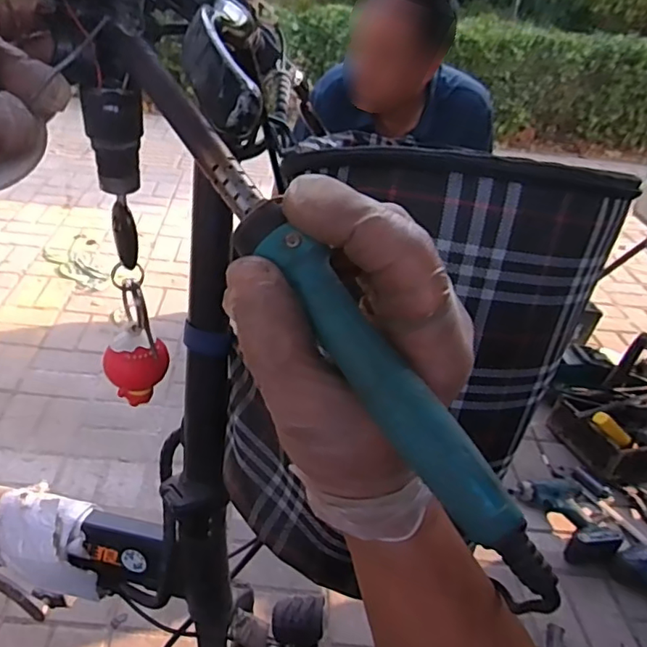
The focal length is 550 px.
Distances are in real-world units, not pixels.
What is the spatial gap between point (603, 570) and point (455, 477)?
4.029 ft

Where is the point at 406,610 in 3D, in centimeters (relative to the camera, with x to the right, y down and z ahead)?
(3.7, 13.3, 25.1)

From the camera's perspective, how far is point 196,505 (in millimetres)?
495

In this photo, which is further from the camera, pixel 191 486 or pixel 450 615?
pixel 191 486

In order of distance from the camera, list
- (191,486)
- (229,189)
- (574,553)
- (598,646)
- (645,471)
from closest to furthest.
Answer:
(229,189) < (191,486) < (598,646) < (574,553) < (645,471)

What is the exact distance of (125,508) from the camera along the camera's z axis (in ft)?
3.598

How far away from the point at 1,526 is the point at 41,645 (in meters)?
0.481

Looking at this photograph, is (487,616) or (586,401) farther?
(586,401)

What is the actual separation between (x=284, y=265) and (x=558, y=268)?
207mm

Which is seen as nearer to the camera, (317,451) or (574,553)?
(317,451)

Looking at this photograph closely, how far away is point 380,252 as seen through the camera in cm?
17.4

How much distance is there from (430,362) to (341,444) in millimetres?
42

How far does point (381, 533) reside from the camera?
0.221m

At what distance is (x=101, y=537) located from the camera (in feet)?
1.807

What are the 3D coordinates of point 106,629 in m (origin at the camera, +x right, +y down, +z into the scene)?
(-0.392, 0.551, 0.901)

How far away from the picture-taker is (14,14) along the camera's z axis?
24.1 cm

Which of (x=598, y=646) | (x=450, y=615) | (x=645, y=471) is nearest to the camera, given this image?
(x=450, y=615)

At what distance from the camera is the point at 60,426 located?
49.10 inches

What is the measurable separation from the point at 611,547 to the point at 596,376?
49.7 cm

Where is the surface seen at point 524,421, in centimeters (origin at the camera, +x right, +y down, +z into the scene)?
(12.7, 6.7, 37.8)

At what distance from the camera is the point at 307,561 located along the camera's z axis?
40.0cm

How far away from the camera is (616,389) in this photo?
1.552m

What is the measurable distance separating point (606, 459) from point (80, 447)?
4.018 feet
